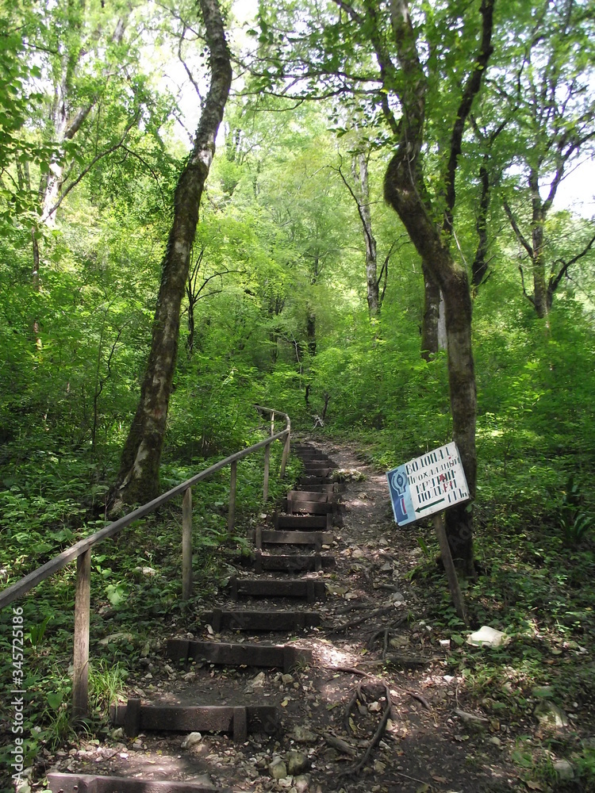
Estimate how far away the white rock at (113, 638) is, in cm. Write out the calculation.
Opposite edges: (98, 642), (133, 635)
Real size ≈ 26.9 cm
Apparent size = √((133 - 98)² + (642 - 635)²) = 36 px
Focal length ≈ 510 px
Depth = focal length · real size / apparent size = 510 · 26.9 / 36 = 381.1 cm
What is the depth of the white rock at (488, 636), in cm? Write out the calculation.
Opposite edges: (467, 635), (509, 640)
Real size ≈ 33.3 cm
Apparent size = √((509 - 467)² + (640 - 635)²) = 42 px
Depth = focal length · real size / apparent size = 510 · 33.3 / 42 = 404.4 cm
